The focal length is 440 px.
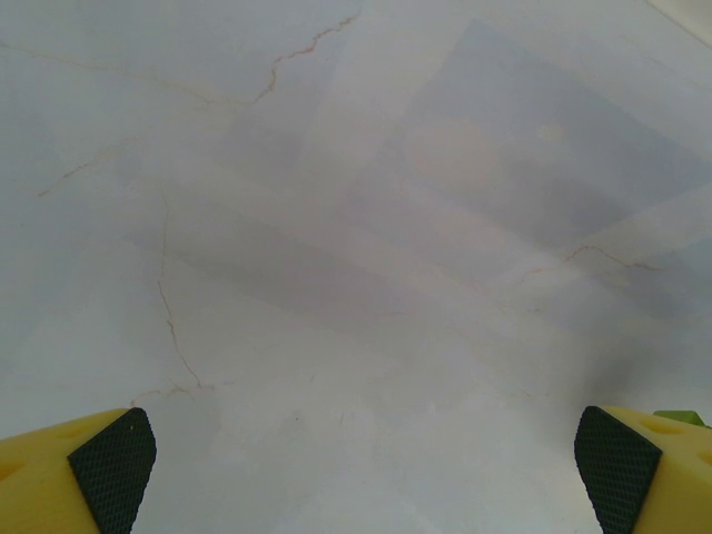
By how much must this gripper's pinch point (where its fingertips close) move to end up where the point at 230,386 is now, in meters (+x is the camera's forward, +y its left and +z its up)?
(0.089, 0.054, -0.015)

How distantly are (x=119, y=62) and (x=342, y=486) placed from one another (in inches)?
8.68

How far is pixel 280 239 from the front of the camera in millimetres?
209

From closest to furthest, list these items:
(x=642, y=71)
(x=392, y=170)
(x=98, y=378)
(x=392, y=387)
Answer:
1. (x=98, y=378)
2. (x=392, y=387)
3. (x=392, y=170)
4. (x=642, y=71)

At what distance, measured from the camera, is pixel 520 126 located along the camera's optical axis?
294 millimetres

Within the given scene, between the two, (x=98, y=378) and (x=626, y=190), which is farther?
(x=626, y=190)

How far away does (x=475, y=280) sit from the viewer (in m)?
0.243

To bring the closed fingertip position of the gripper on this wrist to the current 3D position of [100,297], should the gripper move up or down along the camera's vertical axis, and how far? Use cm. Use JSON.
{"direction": "up", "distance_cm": 2.2}

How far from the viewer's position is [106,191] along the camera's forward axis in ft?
0.615

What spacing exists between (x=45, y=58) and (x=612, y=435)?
25.4cm

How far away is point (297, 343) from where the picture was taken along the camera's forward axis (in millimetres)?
198

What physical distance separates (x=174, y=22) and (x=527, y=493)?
300 mm

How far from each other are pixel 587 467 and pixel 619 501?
1.1cm

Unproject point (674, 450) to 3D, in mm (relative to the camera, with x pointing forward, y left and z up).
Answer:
(69, -51, -29)

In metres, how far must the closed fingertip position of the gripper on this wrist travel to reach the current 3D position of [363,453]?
0.111

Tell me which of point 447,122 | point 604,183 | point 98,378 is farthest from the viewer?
point 604,183

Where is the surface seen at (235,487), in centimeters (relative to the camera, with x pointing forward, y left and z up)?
(17.2, 4.8, -8.8)

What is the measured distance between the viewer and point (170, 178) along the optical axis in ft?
0.653

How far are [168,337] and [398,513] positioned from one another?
125 millimetres

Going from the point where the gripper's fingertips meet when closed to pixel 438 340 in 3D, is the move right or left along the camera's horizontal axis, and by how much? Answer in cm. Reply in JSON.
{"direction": "right", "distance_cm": 4.1}

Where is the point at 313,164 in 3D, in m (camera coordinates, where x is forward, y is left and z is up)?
(0.228, 0.023, 0.053)

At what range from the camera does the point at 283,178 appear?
219 mm

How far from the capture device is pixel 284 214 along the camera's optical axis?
214mm

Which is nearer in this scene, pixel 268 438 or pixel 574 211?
pixel 268 438

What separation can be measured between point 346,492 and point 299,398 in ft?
0.145

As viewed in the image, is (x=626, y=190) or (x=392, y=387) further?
(x=626, y=190)

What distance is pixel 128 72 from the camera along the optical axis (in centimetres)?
20.7
